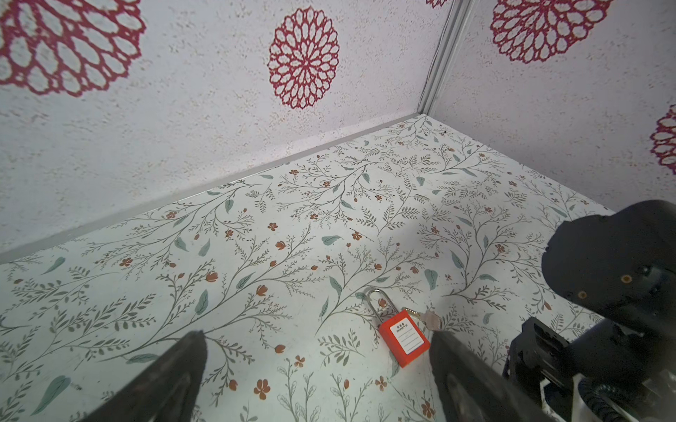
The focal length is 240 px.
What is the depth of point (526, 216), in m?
0.455
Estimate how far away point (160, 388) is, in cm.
6.9
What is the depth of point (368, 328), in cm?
29.9
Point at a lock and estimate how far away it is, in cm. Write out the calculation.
Pixel: (405, 339)
Edge pixels: (380, 333), (408, 313)
Apparent span = sqrt((408 - 380)^2 + (333 - 313)^2) = 34 px
Actual span ≈ 4.2 cm
Depth = focal length * actual span / apparent span = 240 * 4.2 / 34 = 29.6 cm
